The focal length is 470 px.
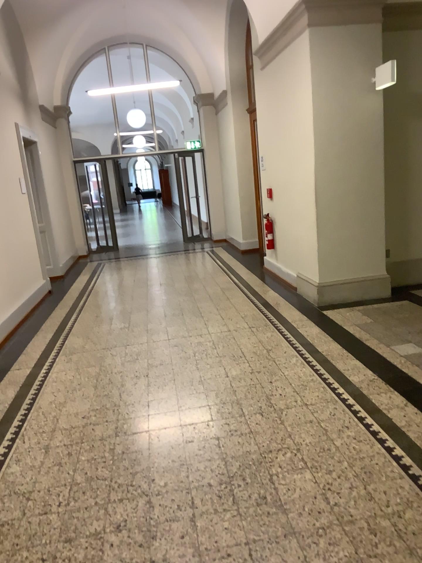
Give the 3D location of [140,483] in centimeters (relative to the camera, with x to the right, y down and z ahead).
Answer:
(-36, 103, 235)

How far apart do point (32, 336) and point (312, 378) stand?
9.89 feet

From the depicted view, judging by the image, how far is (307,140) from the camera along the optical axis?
482 centimetres

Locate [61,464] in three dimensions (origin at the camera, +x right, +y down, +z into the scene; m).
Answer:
(-0.84, 1.02, 2.59)

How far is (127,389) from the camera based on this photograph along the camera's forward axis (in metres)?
3.46

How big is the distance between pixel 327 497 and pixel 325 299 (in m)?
2.98

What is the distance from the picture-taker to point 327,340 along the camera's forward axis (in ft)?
13.2

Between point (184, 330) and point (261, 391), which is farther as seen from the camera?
point (184, 330)

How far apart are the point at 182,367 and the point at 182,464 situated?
4.30 ft

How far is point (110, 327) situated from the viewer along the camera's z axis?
4.95 meters

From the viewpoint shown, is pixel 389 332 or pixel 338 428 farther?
pixel 389 332

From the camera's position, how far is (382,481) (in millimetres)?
2203

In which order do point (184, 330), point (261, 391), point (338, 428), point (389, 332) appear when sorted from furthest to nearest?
point (184, 330), point (389, 332), point (261, 391), point (338, 428)

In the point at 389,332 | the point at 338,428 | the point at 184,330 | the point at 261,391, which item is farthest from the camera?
the point at 184,330

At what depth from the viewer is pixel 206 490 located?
226 centimetres

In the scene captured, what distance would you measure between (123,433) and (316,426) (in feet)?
3.81

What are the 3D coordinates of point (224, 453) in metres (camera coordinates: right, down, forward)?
(0.07, 0.95, 2.55)

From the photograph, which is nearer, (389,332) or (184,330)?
(389,332)

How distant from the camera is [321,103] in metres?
4.76

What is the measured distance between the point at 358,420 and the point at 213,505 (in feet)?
3.46

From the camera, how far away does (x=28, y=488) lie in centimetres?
241

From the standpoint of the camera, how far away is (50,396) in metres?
3.46

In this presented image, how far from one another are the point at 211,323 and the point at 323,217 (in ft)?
5.26
